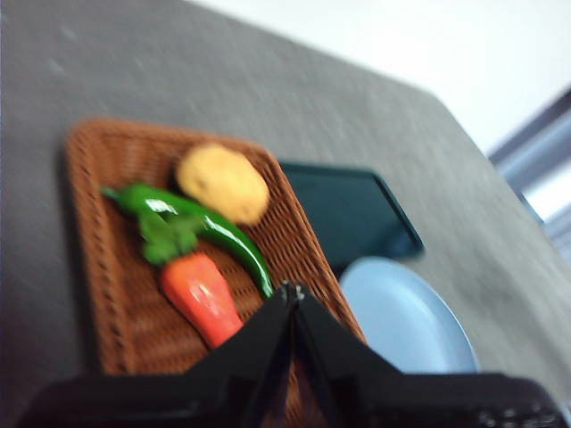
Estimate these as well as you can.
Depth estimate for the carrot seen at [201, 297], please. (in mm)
293 millimetres.
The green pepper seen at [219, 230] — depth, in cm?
Looks like 34.9 centimetres.
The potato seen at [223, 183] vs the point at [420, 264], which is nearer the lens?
The nearer one is the potato seen at [223, 183].
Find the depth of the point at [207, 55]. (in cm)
Around 60.4 centimetres.
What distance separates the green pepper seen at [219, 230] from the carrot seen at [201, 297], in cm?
That's roughly 7.3 centimetres.
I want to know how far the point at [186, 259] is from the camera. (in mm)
About 303 millimetres from the camera.
